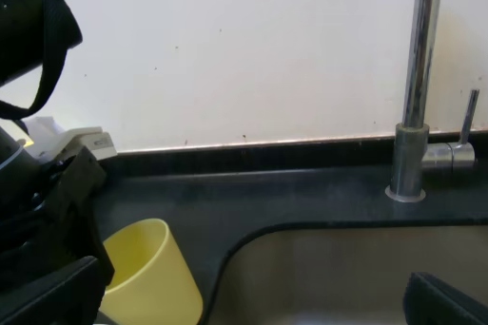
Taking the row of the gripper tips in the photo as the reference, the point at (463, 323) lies below it.
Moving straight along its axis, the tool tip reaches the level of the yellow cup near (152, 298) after 0.072 m.
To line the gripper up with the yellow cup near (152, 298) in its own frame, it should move 0.071 m to the left and 0.104 m down.
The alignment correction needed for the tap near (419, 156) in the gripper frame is 0.191 m to the right and 0.084 m down.
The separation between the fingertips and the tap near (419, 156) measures 0.335 m.
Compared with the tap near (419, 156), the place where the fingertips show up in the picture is lower.
